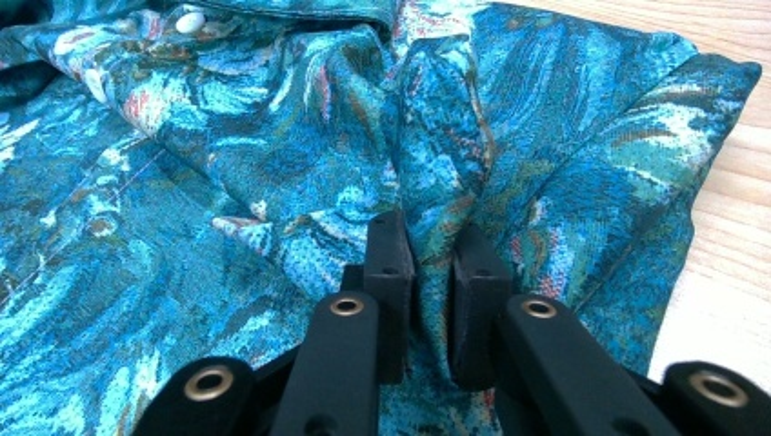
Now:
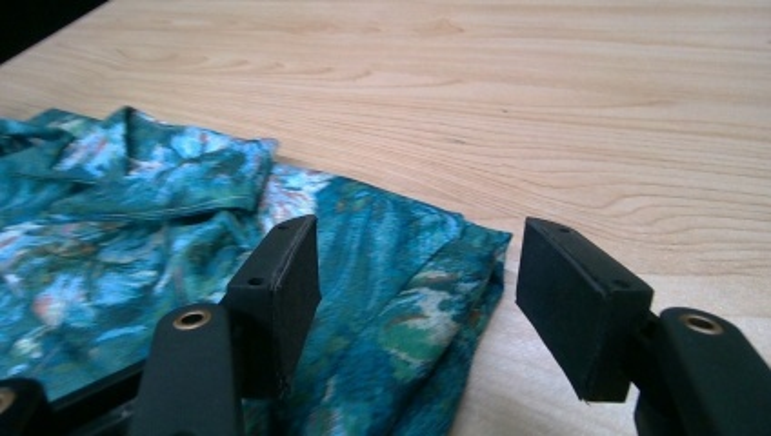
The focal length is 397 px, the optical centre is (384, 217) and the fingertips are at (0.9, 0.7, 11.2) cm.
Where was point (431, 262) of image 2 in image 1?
[672, 76]
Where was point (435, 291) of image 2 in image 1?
[684, 107]
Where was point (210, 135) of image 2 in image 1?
out of view
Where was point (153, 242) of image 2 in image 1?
[262, 58]
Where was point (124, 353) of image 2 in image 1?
[251, 162]
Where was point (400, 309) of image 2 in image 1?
[634, 126]
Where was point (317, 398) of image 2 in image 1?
[517, 224]
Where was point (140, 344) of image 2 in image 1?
[269, 156]
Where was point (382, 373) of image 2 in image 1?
[617, 191]
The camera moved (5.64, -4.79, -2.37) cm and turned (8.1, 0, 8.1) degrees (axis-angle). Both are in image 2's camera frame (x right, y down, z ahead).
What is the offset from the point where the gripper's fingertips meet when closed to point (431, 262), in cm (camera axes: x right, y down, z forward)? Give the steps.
In image 1: (672, 76)
Lens distortion: small
Corrected for the turn = (672, 76) rotated by (-8.1, 0, -8.1) degrees = (641, 100)
Disparity in x = 641 - 431 = 210 px
Pixels from centre = 641 - 384 = 257 px
Depth = (focal length · move right - pixels from centre · move ahead) / disparity = (397 · 5.64 - 257 · (-2.37)) / 210 = (2239.08 - (-609.09)) / 210 = 2848.17 / 210 = 13.6 cm
Right of the camera = (x - centre x) · depth / focal length = (431 - 384) · 13.6 / 397 = 1.6 cm
Down from the camera = (y - centre y) · depth / focal length = (262 - 217) · 13.6 / 397 = 1.5 cm
From the fingertips = (right, down, depth) - fingertips = (1.6, 1.5, 13.6) - (0.9, 0.7, 11.2) = (0.7, 0.8, 2.4) cm
Would closing now pinch that exact spot? no
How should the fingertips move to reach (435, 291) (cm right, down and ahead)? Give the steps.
In image 1: (684, 107)
Lens distortion: small
Corrected for the turn = (684, 107) rotated by (-8.1, 0, -8.1) degrees = (659, 126)
Disparity in x = 659 - 435 = 224 px
Pixels from centre = 659 - 384 = 275 px
Depth = (focal length · move right - pixels from centre · move ahead) / disparity = (397 · 5.64 - 275 · (-2.37)) / 224 = (2239.08 - (-651.75)) / 224 = 2890.83 / 224 = 12.9 cm
Right of the camera = (x - centre x) · depth / focal length = (435 - 384) · 12.9 / 397 = 1.7 cm
Down from the camera = (y - centre y) · depth / focal length = (291 - 217) · 12.9 / 397 = 2.4 cm
From the fingertips = (right, down, depth) - fingertips = (1.7, 2.4, 12.9) - (0.9, 0.7, 11.2) = (0.8, 1.7, 1.7) cm
Would closing now pinch that exact spot? no
